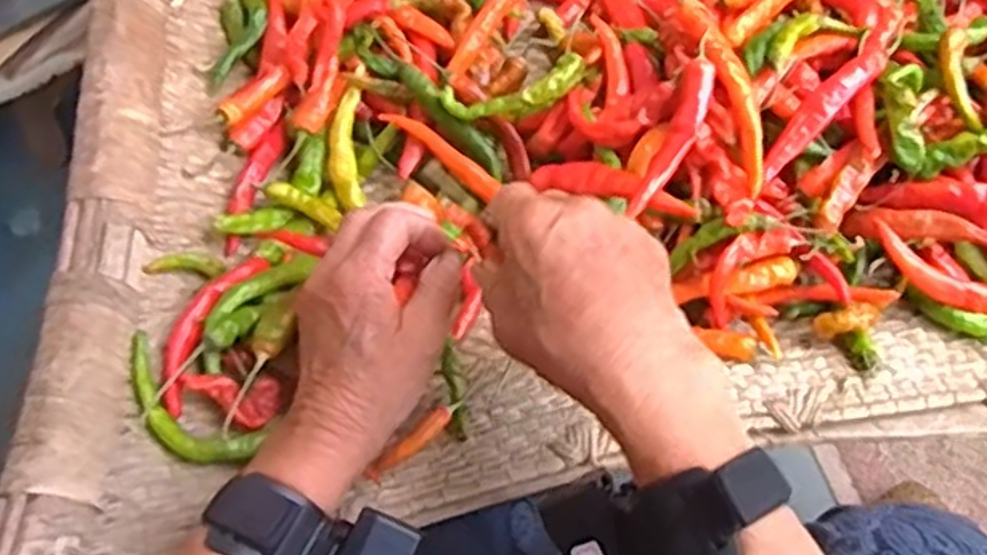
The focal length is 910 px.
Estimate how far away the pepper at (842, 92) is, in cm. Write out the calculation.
Endpoints: (904, 19), (764, 170)
Actual size ≈ 11.7 cm
Size in pixels = √((904 − 764)² + (170 − 19)²) = 206 px
Distance = focal length × actual size ÷ size in pixels = 910 × 11.7 ÷ 206 = 51.7 cm
